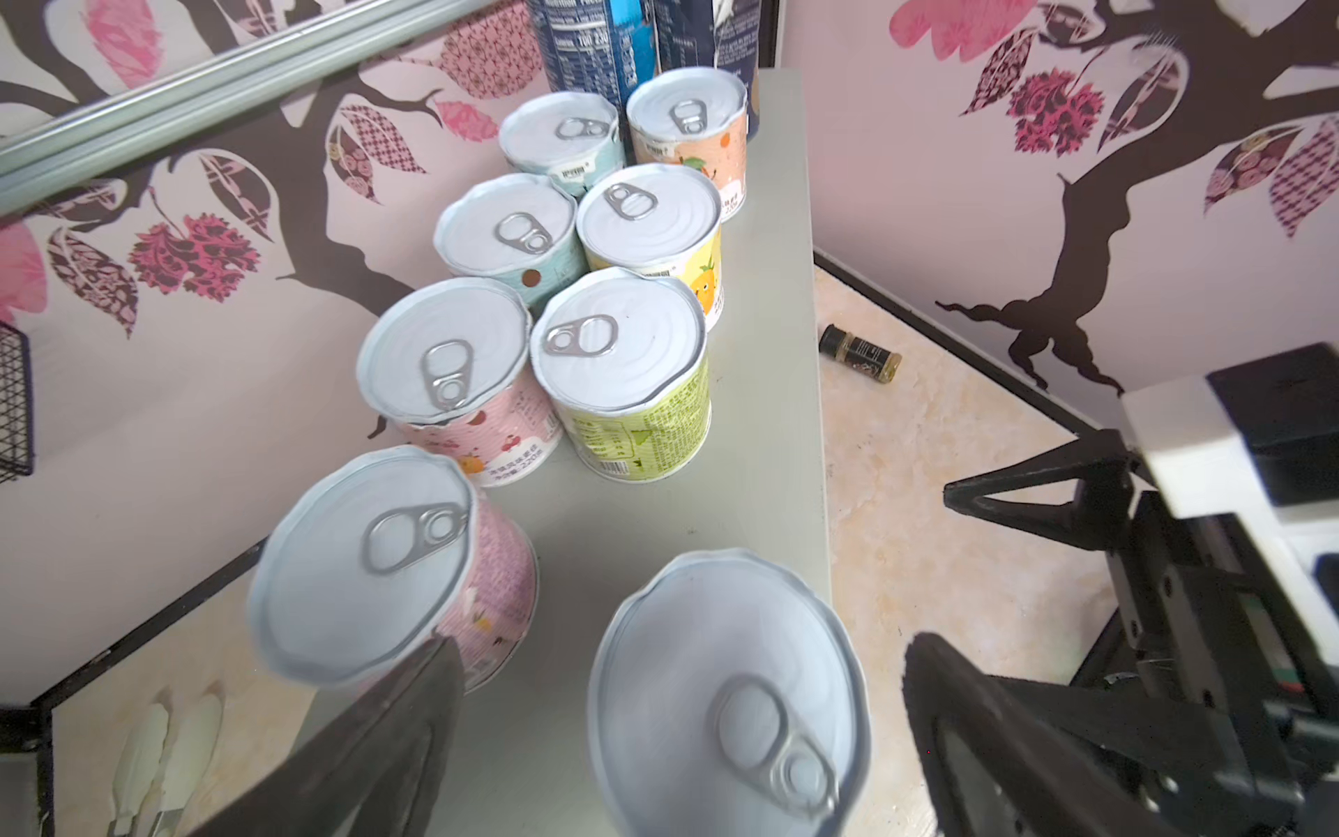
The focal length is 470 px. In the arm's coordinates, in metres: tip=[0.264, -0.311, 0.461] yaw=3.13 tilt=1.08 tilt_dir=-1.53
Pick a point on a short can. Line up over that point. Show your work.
Short can: pixel (648, 216)
Spot straight below the gripper: (688, 690)
Error right in the image ≈ -0.014 m
Error up in the image ≈ 0.196 m
Image right, in the arm's axes = (cos(yaw), sin(yaw)) = (cos(3.13), sin(3.13)) = (-1.000, 0.012)
Image up, in the arm's axes = (-sin(yaw), cos(yaw)) = (-0.012, -1.000)
Move = error right × image right + error up × image up = -0.014 × (-1.000, 0.012) + 0.196 × (-0.012, -1.000) = (0.012, -0.196) m
New position = tip + move = (0.264, -0.311) + (0.012, -0.196) = (0.276, -0.507) m
Length of the move = √(0.012² + (-0.196)²) = 0.196 m
Lined up before the move (within 0.02 m)? 0.196 ≥ 0.02, so no
